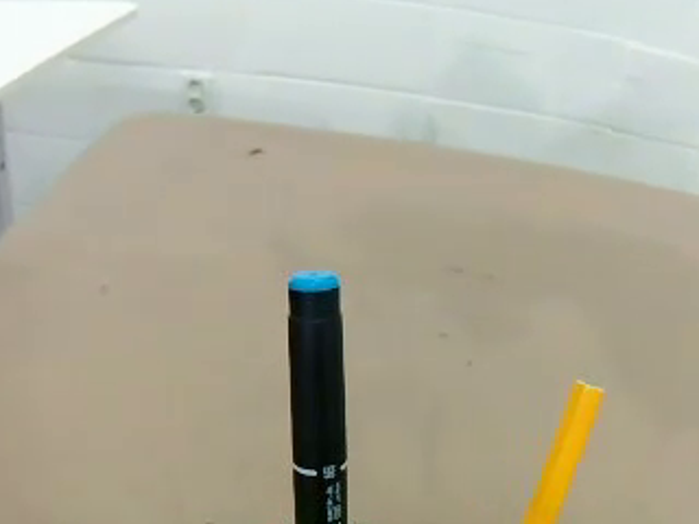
[request] Figure out whether point (x=341, y=140) or point (x=116, y=511) is nearer the camera.
[reply] point (x=116, y=511)
[request] Camera distance of point (x=53, y=36) (cm)?
[reply] 93.5
[request] Point (x=101, y=3) and point (x=472, y=300): which is further from the camera?
[reply] point (x=101, y=3)
[request] How far into the scene is point (x=368, y=407), counting from the camera (cm)?
[reply] 39.3
[request] I want to know how far point (x=453, y=492) is from the camera. Measure in cm.
[reply] 34.9
[request] Any idea how far point (x=101, y=3) is from point (x=453, y=492) (cm)?
[reply] 97.9
